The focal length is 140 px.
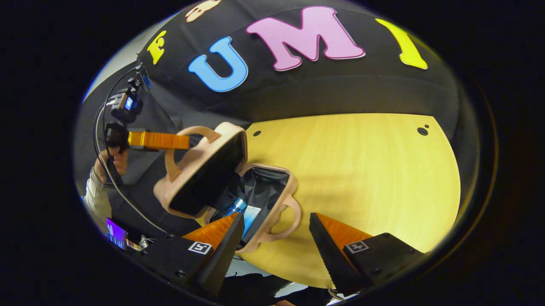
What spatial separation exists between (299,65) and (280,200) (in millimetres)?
558

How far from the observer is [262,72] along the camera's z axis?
1.598 feet

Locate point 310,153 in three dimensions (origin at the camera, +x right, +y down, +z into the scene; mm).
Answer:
(143, -14, 515)

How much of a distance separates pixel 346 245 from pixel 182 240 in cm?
11.6

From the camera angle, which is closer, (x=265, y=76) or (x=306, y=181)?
(x=306, y=181)

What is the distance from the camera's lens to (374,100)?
427 mm

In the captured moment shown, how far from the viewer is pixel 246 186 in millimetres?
539

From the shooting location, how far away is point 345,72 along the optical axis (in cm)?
37.1

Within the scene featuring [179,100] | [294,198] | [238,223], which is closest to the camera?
[238,223]

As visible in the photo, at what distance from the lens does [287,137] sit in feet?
2.125

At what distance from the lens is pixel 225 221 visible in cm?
11.8

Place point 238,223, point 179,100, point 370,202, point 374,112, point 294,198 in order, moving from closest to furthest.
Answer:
point 238,223, point 370,202, point 294,198, point 374,112, point 179,100

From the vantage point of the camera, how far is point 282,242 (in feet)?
1.034

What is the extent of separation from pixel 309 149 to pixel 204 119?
790mm

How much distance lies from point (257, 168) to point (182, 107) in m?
0.797

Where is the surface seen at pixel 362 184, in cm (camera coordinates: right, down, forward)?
(26.6, 9.5, 33.6)

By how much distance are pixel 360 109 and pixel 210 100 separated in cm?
86.2

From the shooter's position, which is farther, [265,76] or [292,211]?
[265,76]

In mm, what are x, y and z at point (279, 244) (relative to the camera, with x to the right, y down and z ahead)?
(18, 286, 315)

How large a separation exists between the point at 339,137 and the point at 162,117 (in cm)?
110.4

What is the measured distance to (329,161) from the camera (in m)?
0.452

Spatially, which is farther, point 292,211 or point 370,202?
point 292,211

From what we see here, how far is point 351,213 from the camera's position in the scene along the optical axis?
296 mm
